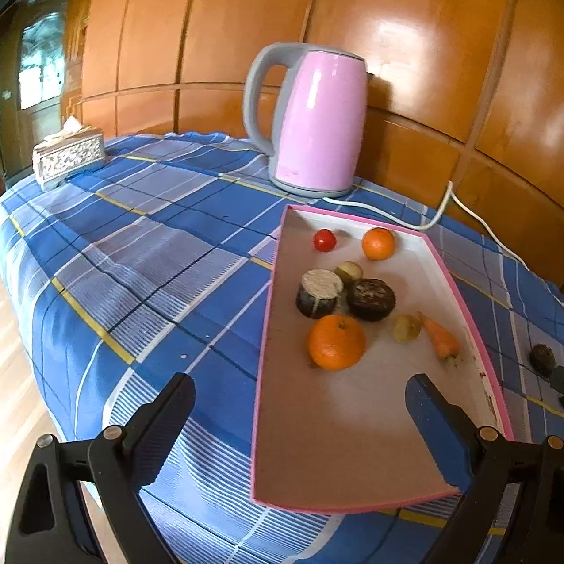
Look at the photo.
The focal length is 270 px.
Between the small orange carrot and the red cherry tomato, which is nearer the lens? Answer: the small orange carrot
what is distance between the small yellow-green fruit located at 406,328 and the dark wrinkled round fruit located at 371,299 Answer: about 0.039 m
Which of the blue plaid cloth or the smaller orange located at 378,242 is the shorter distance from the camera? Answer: the blue plaid cloth
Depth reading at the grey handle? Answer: about 0.307 m
